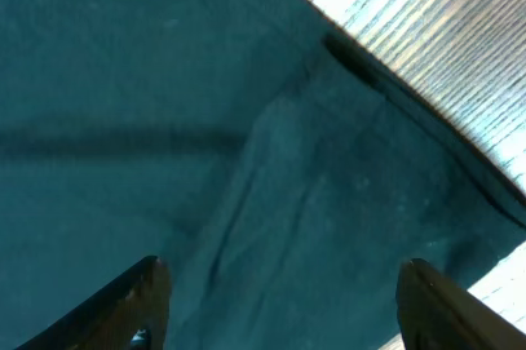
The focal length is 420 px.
To bring the tool in line with the dark fabric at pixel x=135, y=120, nudge it left.
The estimated depth of the dark fabric from the camera is 0.229 meters.
